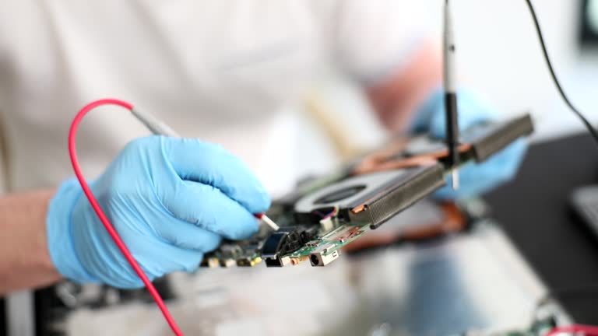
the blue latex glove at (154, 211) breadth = 95 mm
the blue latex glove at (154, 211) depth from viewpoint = 542 mm
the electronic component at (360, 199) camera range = 505 mm
